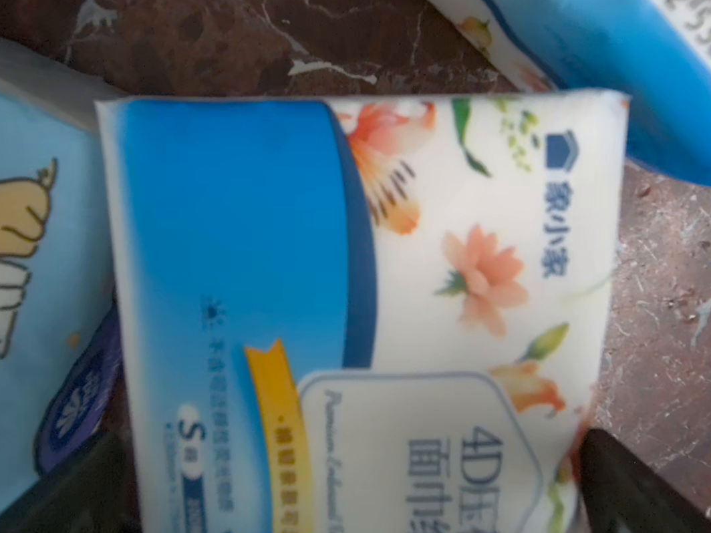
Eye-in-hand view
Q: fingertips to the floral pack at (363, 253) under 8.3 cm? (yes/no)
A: yes
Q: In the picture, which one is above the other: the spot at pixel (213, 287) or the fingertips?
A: the spot at pixel (213, 287)
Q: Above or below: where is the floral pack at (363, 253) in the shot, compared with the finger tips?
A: above
